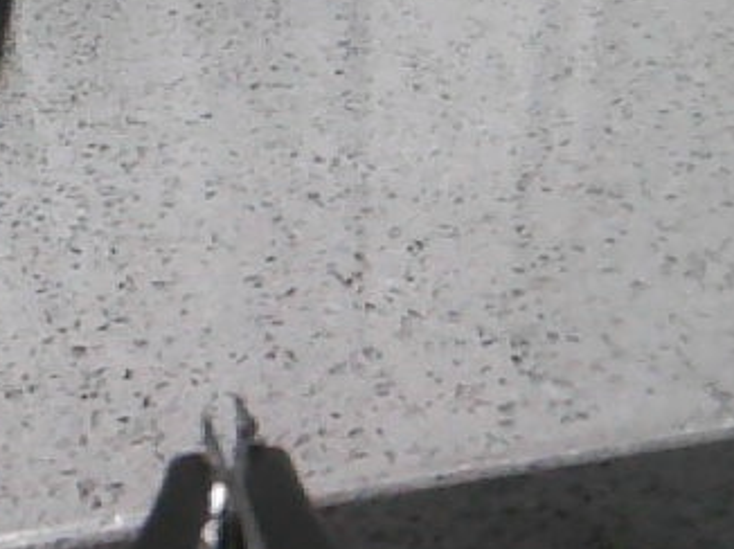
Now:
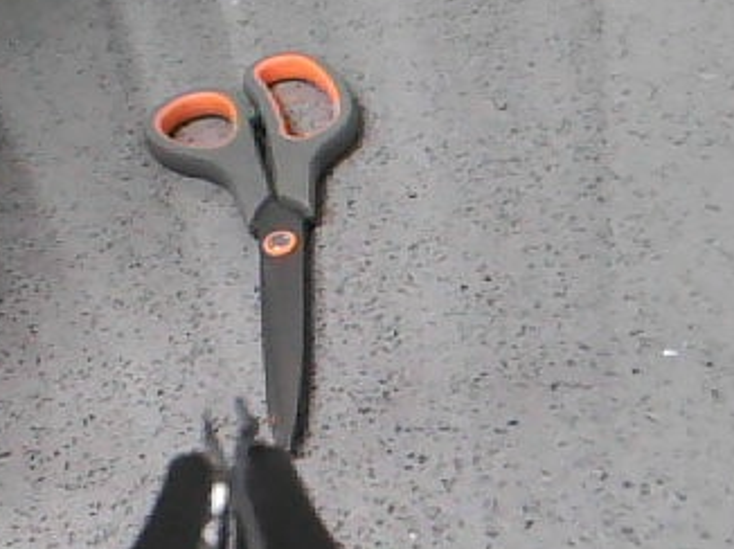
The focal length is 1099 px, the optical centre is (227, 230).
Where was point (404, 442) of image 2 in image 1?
[86, 135]
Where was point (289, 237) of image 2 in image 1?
out of view
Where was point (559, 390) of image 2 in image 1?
[259, 89]
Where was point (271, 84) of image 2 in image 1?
out of view
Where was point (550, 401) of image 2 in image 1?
[248, 98]
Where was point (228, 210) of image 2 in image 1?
out of view
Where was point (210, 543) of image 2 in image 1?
on the gripper
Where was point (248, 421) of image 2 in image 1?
out of view
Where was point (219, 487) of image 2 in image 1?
on the gripper
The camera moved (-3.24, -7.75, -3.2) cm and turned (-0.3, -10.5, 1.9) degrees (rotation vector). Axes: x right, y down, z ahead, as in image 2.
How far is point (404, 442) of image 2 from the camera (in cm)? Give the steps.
In image 1: (86, 135)
Lens distortion: small
With the camera's turn undone = (86, 135) rotated by (0.3, 10.5, -1.9) degrees = (285, 131)
Parallax in y = 131 - 442 = -311 px
Pixels from centre = 131 - 230 = -99 px
Depth = (focal length * move down - pixels from centre * move ahead) / parallax = (1099 * (-7.75) - (-99) * (-3.2)) / (-311) = (-8517.25 - 316.8) / (-311) = -8834.05 / (-311) = 28.4 cm
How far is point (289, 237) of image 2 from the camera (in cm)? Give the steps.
In image 1: out of view, so can't triangulate
Depth ~ 34.8 cm
